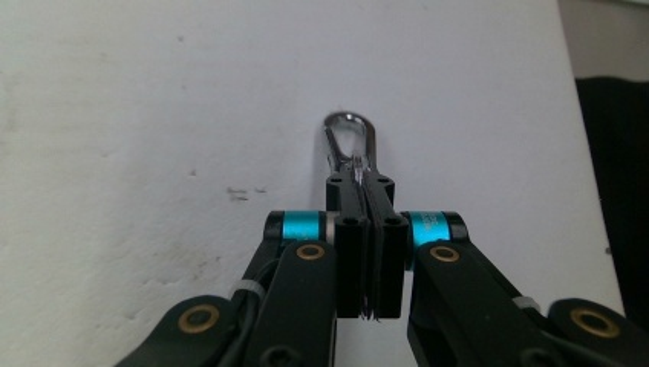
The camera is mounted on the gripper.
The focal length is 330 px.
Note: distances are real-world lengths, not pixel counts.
Going straight from the spot at (271, 22) to the spot at (426, 156) covers 10.1 centimetres.
The spot at (542, 92) lies at roughly 16.7 centimetres from the camera.
Judging by eye, the spot at (124, 52) is 15.3 centimetres from the camera.
Judging by eye, the spot at (426, 156) is 15.0 centimetres from the camera.
The distance from the camera to the spot at (187, 115) comes out to 14.6 centimetres.
The spot at (502, 162) sits 15.3 centimetres from the camera.
